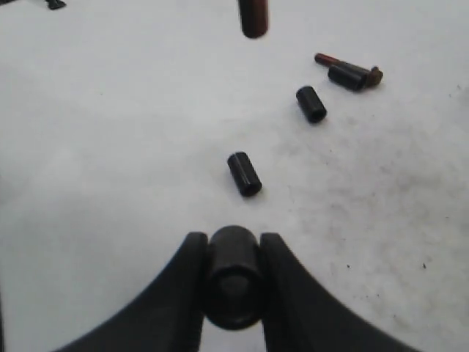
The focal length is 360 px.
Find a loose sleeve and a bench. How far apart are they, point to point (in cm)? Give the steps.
Loose sleeve: pixel (244, 174), depth ≈ 27.8 cm
Bench: pixel (110, 147), depth ≈ 32.7 cm
Offset across the image ≈ 12.3 cm
Depth offset = 32.7 - 27.8 = 4.9 cm
Straight-line distance = sqrt(offset across the image^2 + depth offset^2) = sqrt(12.3^2 + 4.9^2) = 13.2 cm
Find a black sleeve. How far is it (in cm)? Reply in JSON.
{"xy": [233, 282], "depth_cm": 9.4}
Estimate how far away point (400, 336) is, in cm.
21.0
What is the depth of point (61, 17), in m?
0.497
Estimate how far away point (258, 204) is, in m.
0.275
